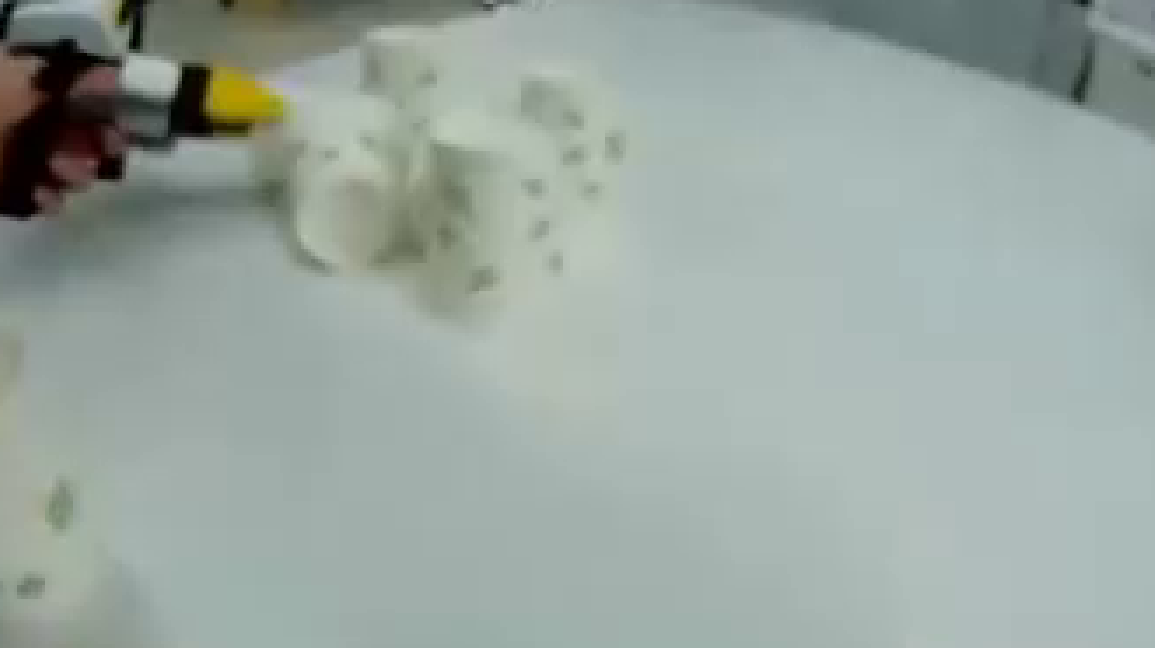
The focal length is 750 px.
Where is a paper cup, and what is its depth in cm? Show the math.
Location: (488, 201)
Endpoints: (476, 111), (498, 306)
Apparent span = √((498 - 476)² + (306 - 111)²) = 196 px
Real span ≈ 8.5 cm
Distance from the camera = focal length · real span / apparent span = 750 · 8.5 / 196 = 32.5 cm
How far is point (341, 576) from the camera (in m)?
0.220
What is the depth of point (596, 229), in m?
0.402
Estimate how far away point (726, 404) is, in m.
0.280
